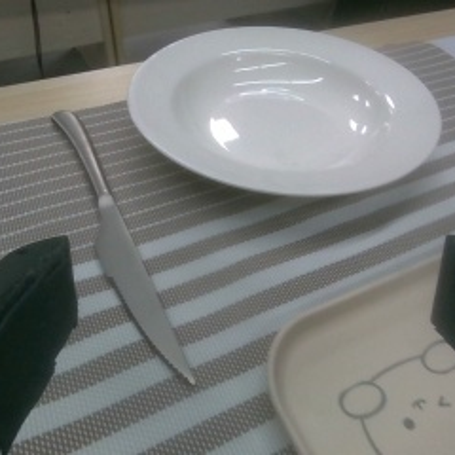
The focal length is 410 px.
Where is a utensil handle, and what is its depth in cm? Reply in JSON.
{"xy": [65, 118], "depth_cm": 30.4}
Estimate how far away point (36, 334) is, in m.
0.075
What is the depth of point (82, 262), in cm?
22.1
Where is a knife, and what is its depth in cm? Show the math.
Position in the image: (118, 253)
Endpoints: (99, 259), (134, 244)
Size in pixels = √((134 - 99)² + (259 - 244)²) = 38 px
Physical size ≈ 2.0 cm
Distance = focal length · physical size / size in pixels = 410 · 2.0 / 38 = 21.6 cm
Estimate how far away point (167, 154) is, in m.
0.231
